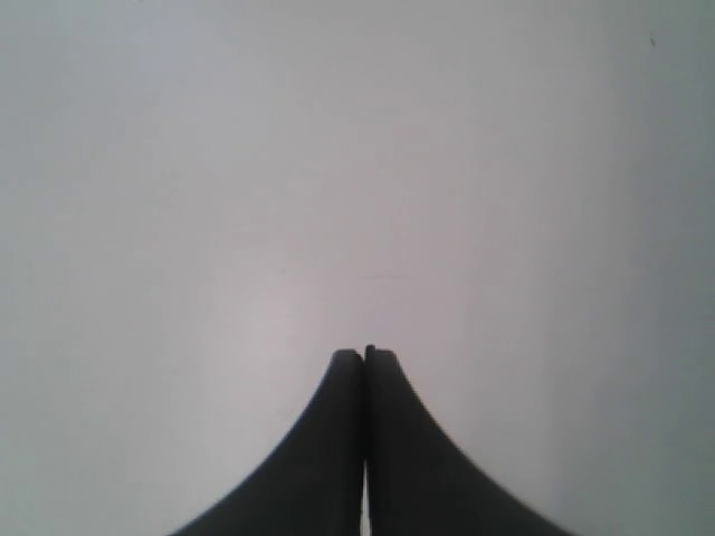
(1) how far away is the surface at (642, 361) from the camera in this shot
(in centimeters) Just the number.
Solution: 30.2
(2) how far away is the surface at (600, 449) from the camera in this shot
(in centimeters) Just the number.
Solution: 29.1
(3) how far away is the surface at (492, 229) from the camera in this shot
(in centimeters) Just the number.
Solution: 33.9
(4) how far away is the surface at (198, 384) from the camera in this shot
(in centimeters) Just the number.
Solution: 33.3
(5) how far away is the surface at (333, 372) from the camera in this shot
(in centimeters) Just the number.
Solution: 10.4
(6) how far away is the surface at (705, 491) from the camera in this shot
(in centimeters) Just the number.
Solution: 27.8
